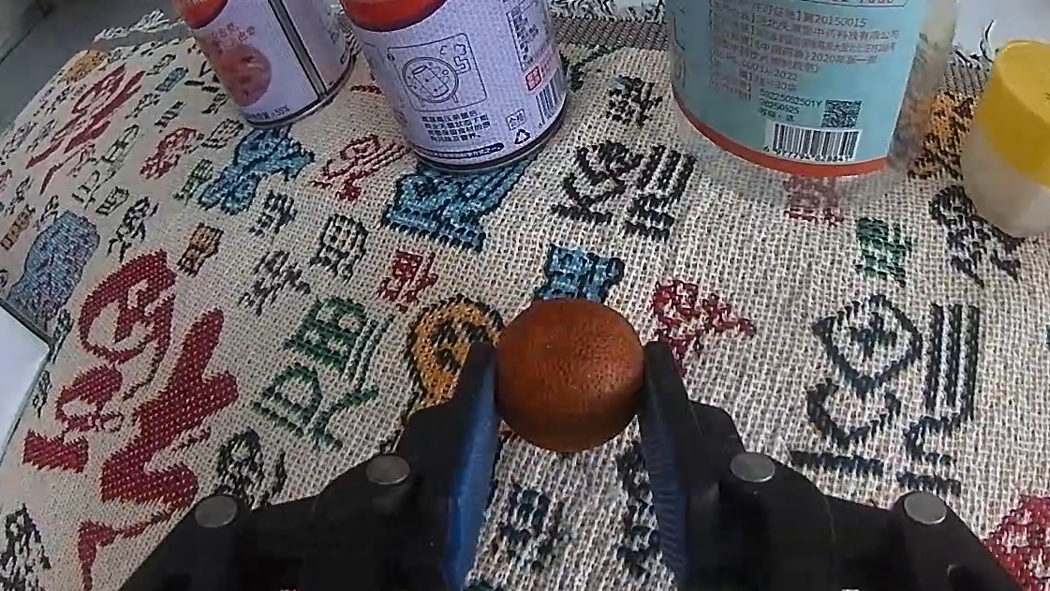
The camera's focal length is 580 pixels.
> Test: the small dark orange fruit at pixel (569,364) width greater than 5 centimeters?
no
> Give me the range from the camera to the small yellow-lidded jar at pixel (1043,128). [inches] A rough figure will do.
Estimated at 4 inches.
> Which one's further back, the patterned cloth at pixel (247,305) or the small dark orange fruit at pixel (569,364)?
the patterned cloth
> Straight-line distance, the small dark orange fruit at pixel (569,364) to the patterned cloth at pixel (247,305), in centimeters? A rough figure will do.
The distance is about 12 centimeters.
